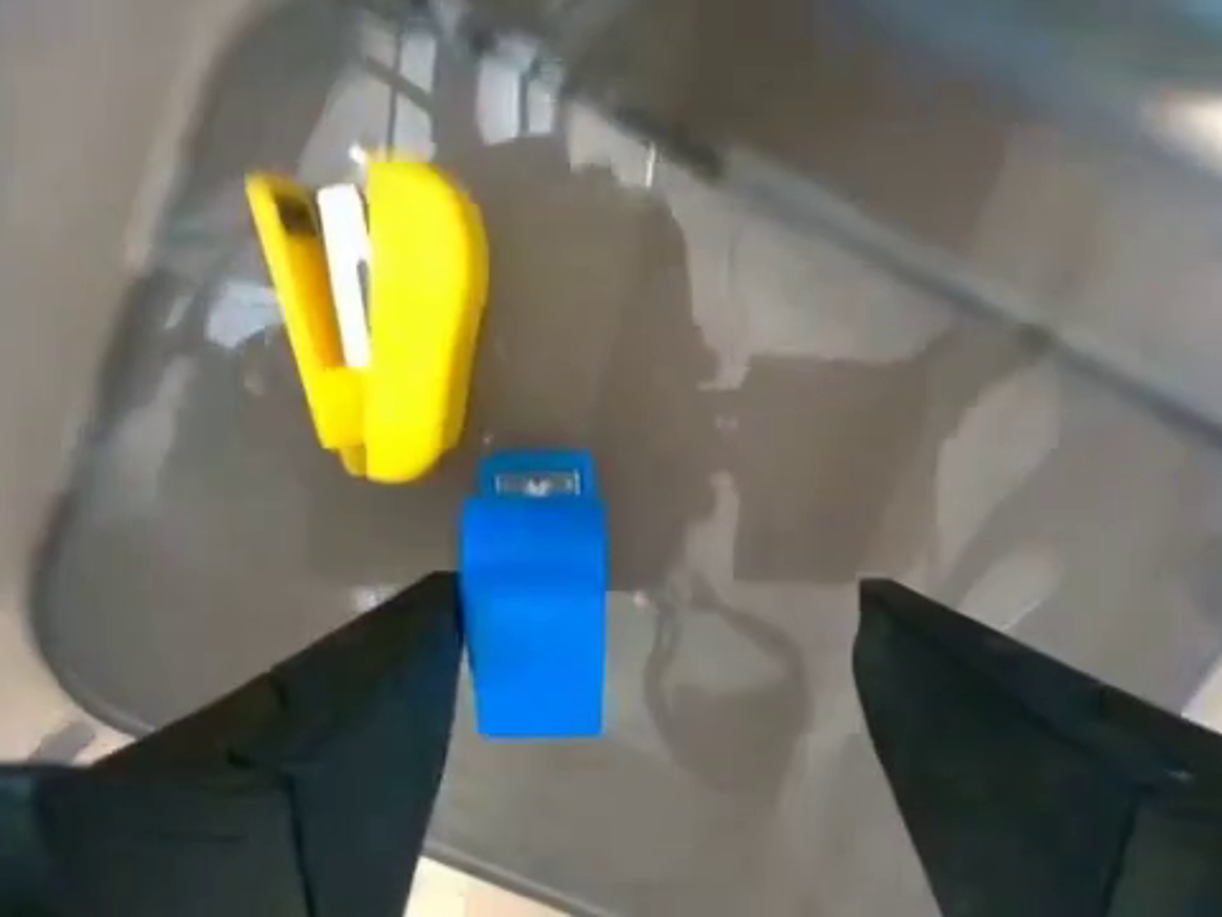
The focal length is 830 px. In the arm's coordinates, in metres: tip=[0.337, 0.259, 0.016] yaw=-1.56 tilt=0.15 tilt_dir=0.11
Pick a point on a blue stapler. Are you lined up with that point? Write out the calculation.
Blue stapler: at (530, 612)
Going straight down, the gripper lands at: (646, 568)
Gap right in the picture ~ -0.015 m
Gap up in the picture ~ 0.004 m
Picture right, in the arm's axes = (cos(yaw), sin(yaw)) = (cos(-1.56), sin(-1.56)) = (0.011, -1.000)
Picture up, in the arm's axes = (-sin(yaw), cos(yaw)) = (1.000, 0.011)
Move = gap right * picture right + gap up * picture up = -0.015 * (0.011, -1.000) + 0.004 * (1.000, 0.011) = (0.004, 0.015) m
Goal = tip + move = (0.337, 0.259) + (0.004, 0.015) = (0.341, 0.274) m
Length of the move = sqrt(0.004**2 + 0.015**2) = 0.016 m
Lined up (within 0.02 m)? 0.016 < 0.02, so yes
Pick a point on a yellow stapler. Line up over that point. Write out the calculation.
Yellow stapler: at (380, 322)
Going straight down, the gripper lands at: (646, 568)
Gap right in the picture ~ -0.034 m
Gap up in the picture ~ 0.038 m
Picture right, in the arm's axes = (cos(yaw), sin(yaw)) = (cos(-1.56), sin(-1.56)) = (0.011, -1.000)
Picture up, in the arm's axes = (-sin(yaw), cos(yaw)) = (1.000, 0.011)
Move = gap right * picture right + gap up * picture up = -0.034 * (0.011, -1.000) + 0.038 * (1.000, 0.011) = (0.038, 0.034) m
Goal = tip + move = (0.337, 0.259) + (0.038, 0.034) = (0.375, 0.293) m
Length of the move = sqrt(0.038**2 + 0.034**2) = 0.051 m
Lined up before the move (within 0.02 m)? 0.051 >= 0.02, so no
